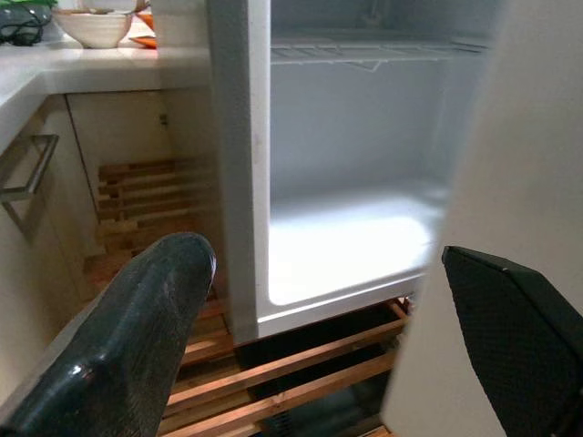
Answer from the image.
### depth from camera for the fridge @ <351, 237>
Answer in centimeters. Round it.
45 cm

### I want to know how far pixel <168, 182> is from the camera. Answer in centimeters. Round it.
65 cm

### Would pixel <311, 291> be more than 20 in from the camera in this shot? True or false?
False

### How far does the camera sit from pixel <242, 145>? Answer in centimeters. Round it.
26 cm

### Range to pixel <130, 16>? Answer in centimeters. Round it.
77 cm

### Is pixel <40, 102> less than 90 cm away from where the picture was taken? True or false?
True

